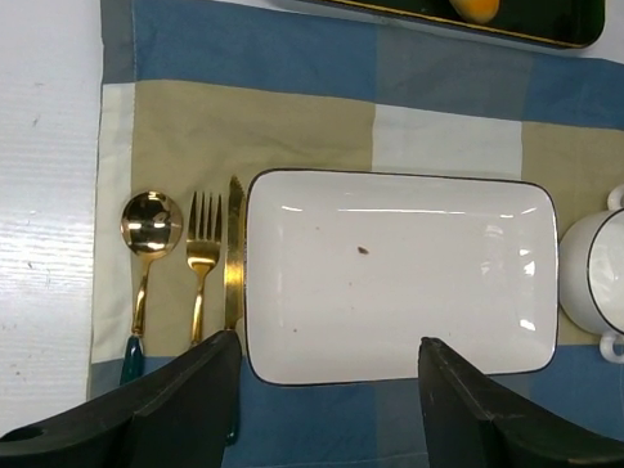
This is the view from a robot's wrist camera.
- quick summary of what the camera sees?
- A black gripper is over a table setting with a white rectangular plate, gold cutlery, a white two-handled bowl or cup and part of a dark green tray on a blue, beige and white checked cloth.
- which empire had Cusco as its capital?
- The Inca Empire
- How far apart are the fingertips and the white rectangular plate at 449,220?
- 28.0 cm
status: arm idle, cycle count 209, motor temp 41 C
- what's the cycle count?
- 209 cycles
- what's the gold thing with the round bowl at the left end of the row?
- It's a spoon with a dark green handle.
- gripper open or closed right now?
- The gripper is open, with a wide gap between its two fingers.
